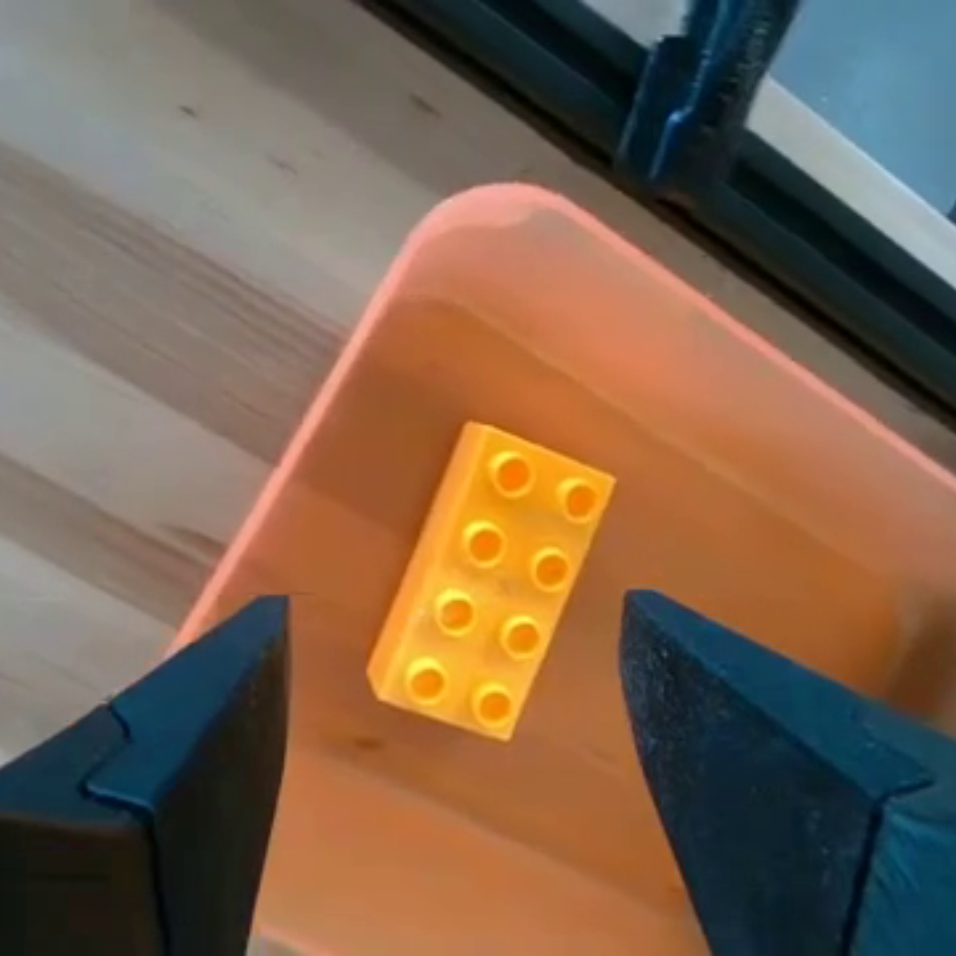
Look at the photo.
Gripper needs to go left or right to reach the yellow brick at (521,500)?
right

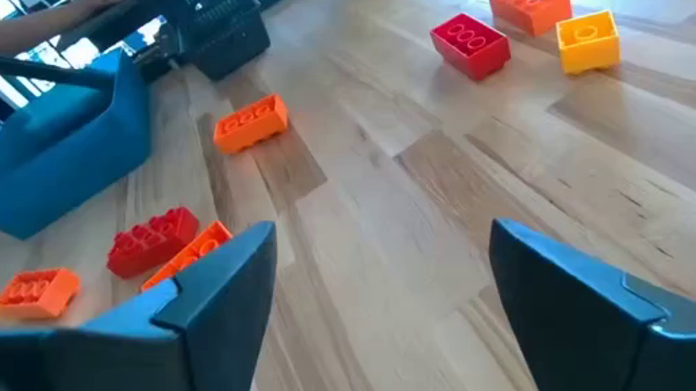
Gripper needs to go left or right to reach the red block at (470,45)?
right

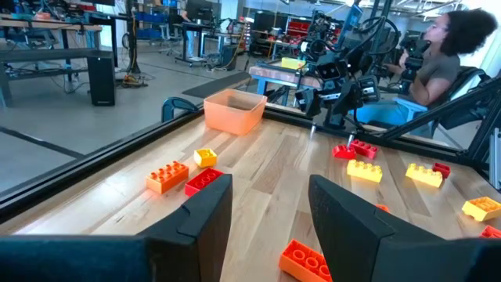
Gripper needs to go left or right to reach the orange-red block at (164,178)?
left

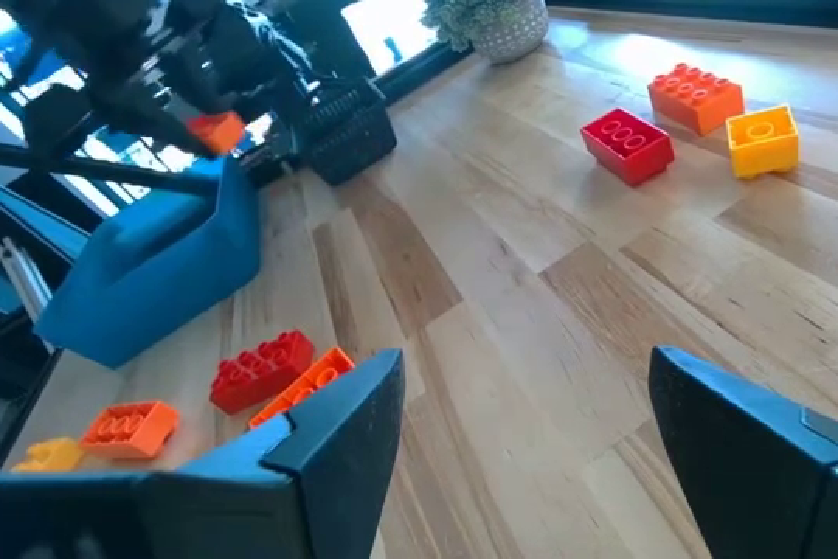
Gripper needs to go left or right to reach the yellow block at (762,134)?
right

